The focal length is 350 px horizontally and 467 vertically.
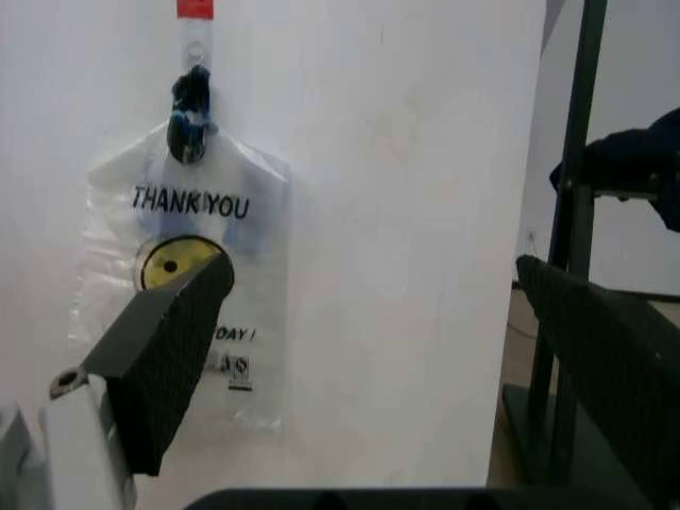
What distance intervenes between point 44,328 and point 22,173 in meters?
0.17

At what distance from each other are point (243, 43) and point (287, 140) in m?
0.12

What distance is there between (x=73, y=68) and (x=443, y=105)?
53.5 cm

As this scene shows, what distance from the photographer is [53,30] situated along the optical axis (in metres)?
0.47

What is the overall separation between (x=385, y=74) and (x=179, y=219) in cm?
34.3

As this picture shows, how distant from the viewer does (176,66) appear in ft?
1.60

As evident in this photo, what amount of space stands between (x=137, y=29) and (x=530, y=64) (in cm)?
58.2

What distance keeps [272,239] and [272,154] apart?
0.10m

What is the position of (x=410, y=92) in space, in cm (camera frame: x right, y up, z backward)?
(11.4, 18.8, -52.0)

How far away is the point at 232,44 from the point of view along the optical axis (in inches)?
19.38

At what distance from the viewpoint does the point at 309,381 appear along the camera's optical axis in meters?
0.56

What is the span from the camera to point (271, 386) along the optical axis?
555mm

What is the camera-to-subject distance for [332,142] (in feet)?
1.71

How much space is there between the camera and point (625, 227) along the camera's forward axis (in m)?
1.84

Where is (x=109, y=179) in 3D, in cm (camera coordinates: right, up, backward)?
(-32.3, 8.5, -49.1)

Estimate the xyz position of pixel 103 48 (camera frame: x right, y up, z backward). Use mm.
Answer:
(-325, 221, -479)

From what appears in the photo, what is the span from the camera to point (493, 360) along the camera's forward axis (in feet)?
1.91

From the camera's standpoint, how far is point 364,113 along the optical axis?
51.8 centimetres
